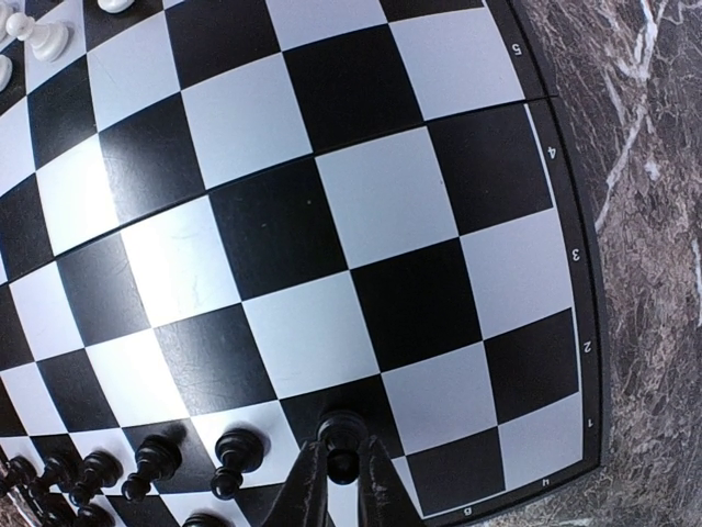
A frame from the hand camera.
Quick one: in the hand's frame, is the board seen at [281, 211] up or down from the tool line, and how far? Shift 5.7 centimetres up to line up.
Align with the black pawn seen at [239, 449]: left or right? My answer: left.
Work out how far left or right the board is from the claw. Just about 1.7 centimetres to the left.
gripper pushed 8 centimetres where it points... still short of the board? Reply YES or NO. NO.
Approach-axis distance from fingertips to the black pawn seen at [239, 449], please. 0.7 centimetres.
